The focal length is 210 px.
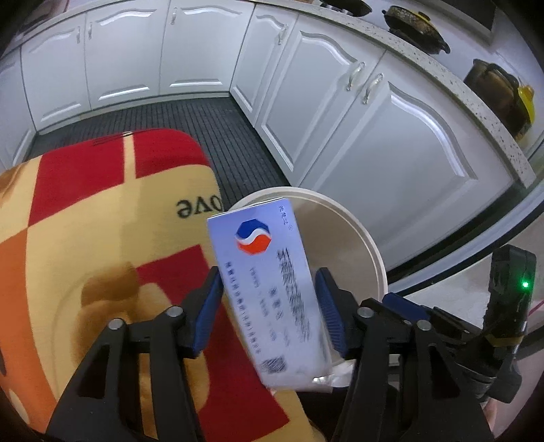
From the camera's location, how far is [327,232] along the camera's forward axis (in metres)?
0.353

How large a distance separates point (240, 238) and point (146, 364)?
111mm

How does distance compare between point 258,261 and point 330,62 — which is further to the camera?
point 330,62

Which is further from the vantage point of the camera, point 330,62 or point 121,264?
point 330,62

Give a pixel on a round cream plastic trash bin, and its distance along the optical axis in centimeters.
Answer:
(370, 245), 30.6 centimeters

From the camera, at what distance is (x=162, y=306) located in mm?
123

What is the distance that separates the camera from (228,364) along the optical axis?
117 millimetres

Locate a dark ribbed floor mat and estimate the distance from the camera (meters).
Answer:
(190, 115), 1.023 meters

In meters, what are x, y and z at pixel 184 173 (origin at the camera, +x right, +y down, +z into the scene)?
(-0.080, -0.046, 0.184)

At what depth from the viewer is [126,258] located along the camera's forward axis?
0.130 metres

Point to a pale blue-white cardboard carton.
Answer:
(268,292)

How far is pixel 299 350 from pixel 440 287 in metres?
0.379

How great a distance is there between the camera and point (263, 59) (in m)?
0.786

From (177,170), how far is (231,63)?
1.236 metres

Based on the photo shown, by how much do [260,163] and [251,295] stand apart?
0.919m

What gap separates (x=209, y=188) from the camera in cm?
18.9

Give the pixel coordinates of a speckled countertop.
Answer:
(452, 78)

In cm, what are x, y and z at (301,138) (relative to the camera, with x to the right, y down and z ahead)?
(12.3, -31.8, 74.3)

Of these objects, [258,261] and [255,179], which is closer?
[258,261]

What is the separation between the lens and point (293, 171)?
84.4 centimetres

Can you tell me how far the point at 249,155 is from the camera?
0.974 m
